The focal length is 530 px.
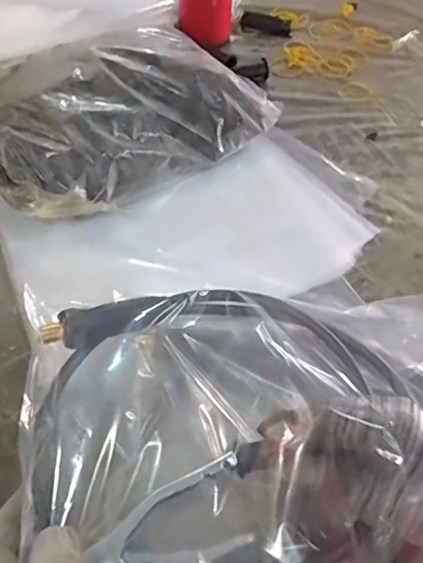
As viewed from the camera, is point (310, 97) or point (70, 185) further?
point (310, 97)

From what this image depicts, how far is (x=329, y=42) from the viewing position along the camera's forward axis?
672 mm

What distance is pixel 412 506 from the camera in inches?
11.03

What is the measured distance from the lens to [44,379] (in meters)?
0.350

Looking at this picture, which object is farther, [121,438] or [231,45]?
[231,45]

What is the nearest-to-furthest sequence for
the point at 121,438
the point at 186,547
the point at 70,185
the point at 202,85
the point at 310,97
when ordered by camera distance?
the point at 186,547, the point at 121,438, the point at 70,185, the point at 202,85, the point at 310,97

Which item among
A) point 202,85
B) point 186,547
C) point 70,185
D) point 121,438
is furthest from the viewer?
point 202,85

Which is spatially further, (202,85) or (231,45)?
(231,45)

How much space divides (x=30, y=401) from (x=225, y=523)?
143 mm

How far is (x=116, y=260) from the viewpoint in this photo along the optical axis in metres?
0.452

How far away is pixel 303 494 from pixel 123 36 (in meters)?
0.489

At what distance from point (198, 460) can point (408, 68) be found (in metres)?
0.537

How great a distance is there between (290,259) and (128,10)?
18.46 inches

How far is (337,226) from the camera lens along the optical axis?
48.0 centimetres

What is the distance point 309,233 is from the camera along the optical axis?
18.52 inches

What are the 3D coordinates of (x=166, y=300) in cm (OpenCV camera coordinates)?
(-3.3, 1.4, 39.1)

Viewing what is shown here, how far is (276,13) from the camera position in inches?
27.41

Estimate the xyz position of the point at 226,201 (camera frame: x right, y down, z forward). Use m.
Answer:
(0.014, -0.075, 0.502)

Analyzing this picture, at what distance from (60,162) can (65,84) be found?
87 mm

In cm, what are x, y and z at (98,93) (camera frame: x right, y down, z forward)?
(-10.3, -17.2, 48.4)

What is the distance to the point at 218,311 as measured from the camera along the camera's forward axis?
0.396 metres

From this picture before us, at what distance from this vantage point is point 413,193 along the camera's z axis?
0.515 m

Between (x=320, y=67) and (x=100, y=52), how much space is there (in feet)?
0.899
